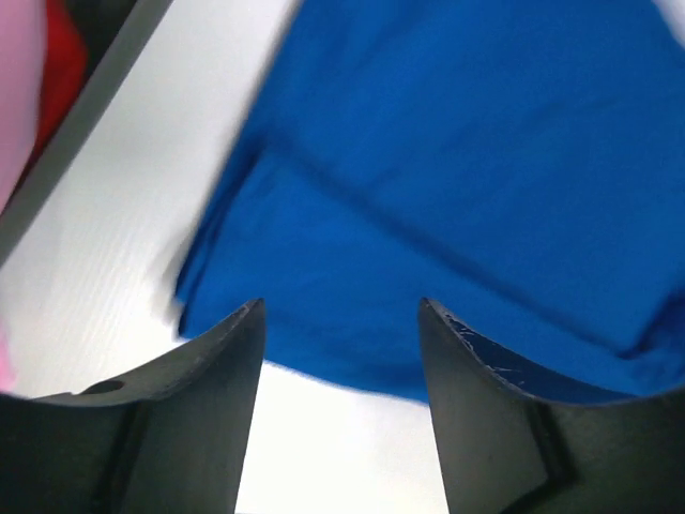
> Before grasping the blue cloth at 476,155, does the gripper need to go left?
no
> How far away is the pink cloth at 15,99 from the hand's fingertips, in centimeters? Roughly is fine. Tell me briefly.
roughly 12 centimetres
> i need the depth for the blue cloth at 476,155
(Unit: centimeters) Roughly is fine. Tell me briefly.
Its depth is about 27 centimetres.
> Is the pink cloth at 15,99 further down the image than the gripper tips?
No.
